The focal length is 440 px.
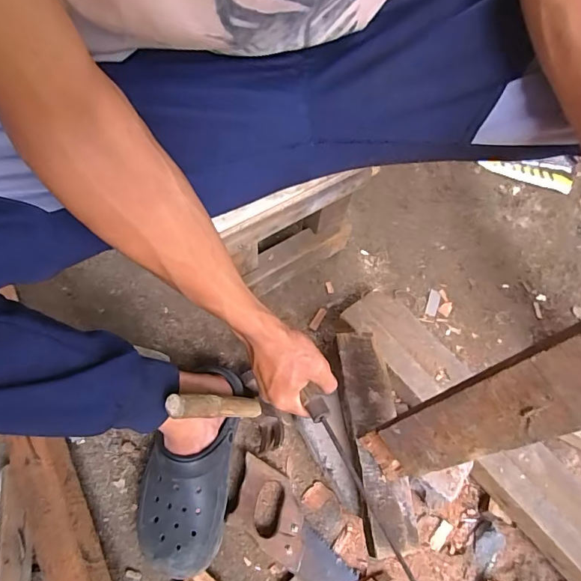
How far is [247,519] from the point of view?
55.2 centimetres

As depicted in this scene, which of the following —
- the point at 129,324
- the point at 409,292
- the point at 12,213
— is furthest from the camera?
the point at 409,292

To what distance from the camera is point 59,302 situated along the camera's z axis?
699 millimetres

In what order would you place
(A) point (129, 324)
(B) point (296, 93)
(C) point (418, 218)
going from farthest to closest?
(C) point (418, 218) > (A) point (129, 324) > (B) point (296, 93)

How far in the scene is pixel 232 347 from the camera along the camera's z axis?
2.333 ft

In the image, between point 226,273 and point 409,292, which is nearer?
point 226,273

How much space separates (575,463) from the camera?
650 millimetres

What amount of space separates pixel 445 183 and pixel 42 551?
2.939 ft

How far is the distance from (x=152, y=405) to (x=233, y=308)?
0.17 m

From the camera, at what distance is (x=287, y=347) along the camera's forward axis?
1.470 feet

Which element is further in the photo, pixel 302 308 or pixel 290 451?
pixel 302 308

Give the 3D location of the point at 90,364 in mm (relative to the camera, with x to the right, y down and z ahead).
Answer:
(-192, 73, 408)

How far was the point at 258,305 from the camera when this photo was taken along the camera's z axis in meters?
0.43

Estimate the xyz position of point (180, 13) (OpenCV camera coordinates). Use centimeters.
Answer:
(-6.4, -15.8, 27.0)

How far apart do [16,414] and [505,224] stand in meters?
0.86

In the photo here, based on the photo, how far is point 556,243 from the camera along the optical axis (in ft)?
2.83

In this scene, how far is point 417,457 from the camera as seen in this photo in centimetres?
44.0

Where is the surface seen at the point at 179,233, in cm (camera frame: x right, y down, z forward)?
(-8.6, -4.2, 34.2)

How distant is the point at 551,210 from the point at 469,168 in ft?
0.58

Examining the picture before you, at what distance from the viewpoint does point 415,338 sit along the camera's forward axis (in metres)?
0.69

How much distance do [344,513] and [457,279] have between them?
453 millimetres

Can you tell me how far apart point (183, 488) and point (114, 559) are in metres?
0.16

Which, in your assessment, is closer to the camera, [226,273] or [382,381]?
[226,273]
